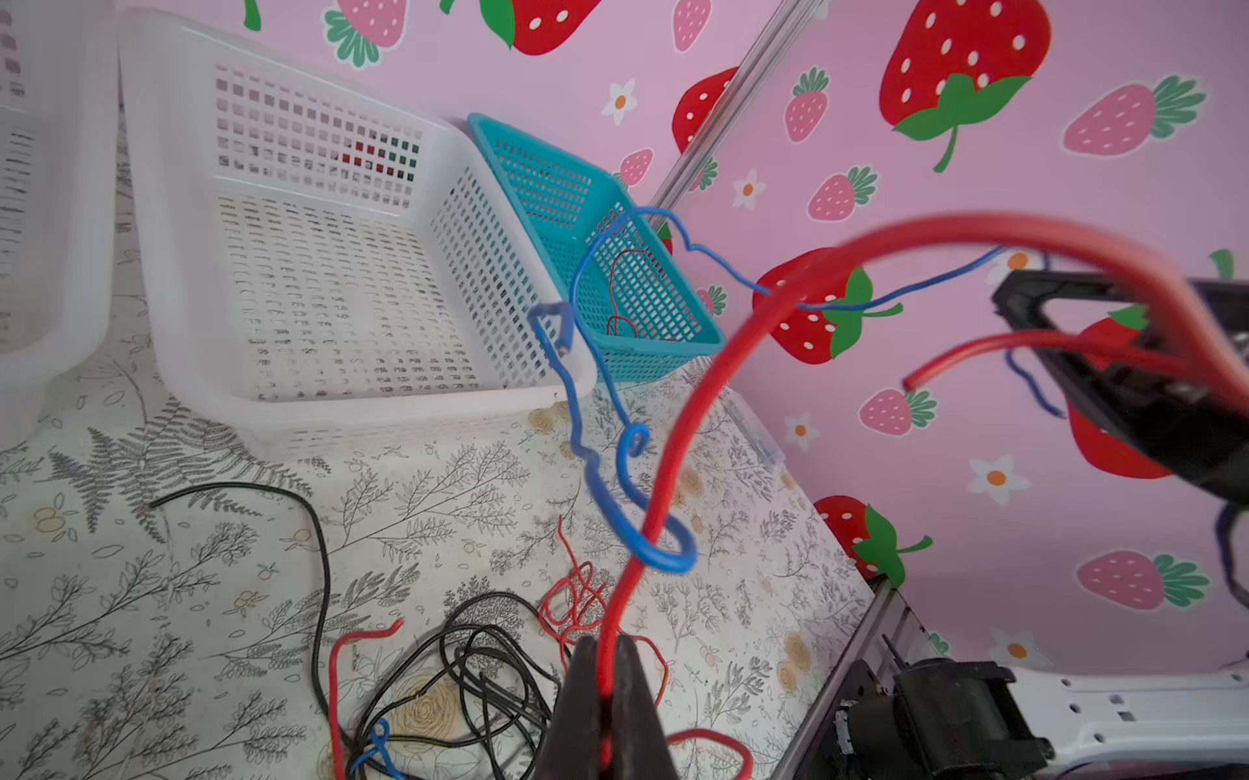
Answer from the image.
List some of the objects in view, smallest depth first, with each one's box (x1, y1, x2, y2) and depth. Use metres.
black cable: [150, 481, 560, 780]; 0.283 m
white plastic basket: [120, 10, 565, 460]; 0.402 m
teal plastic basket: [469, 114, 725, 382]; 0.640 m

